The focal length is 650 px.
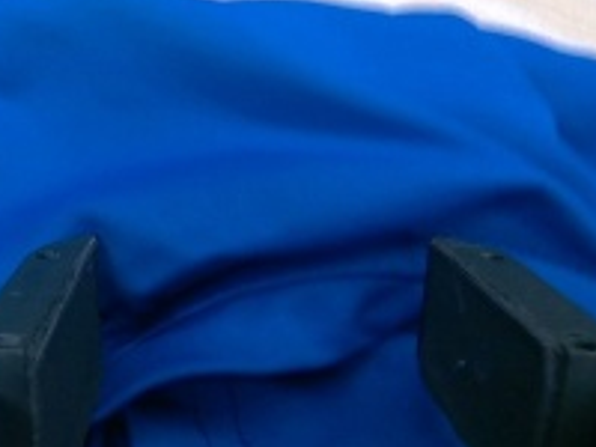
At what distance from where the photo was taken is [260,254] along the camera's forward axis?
11.9cm

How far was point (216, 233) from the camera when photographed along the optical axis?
0.383 feet

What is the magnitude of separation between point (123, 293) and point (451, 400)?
2.20 inches

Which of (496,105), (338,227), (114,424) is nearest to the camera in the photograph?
(114,424)

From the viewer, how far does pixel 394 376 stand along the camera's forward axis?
0.390 feet

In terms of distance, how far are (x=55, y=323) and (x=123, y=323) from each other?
0.04 meters

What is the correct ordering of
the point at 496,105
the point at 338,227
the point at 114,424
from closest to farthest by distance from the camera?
the point at 114,424, the point at 338,227, the point at 496,105

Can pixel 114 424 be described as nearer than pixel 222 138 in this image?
Yes

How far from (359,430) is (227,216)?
0.144 ft

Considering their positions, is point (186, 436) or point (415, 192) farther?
point (415, 192)

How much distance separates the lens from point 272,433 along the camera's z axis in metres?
0.11

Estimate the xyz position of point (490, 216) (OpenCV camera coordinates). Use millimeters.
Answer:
(39, -1, 140)

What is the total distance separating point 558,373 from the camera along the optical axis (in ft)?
0.23

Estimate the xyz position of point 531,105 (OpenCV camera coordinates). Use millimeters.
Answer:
(51, -26, 153)

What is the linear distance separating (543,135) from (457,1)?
1.90 inches

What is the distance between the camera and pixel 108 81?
0.13 metres

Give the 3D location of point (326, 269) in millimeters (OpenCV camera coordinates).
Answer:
(5, 9, 125)

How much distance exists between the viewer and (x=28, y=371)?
6.5 cm

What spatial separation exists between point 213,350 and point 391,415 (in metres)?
0.03

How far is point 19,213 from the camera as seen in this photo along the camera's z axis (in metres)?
0.11

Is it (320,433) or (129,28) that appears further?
(129,28)

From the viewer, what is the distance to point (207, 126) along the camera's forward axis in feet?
0.44

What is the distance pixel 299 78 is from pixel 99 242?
5.3cm
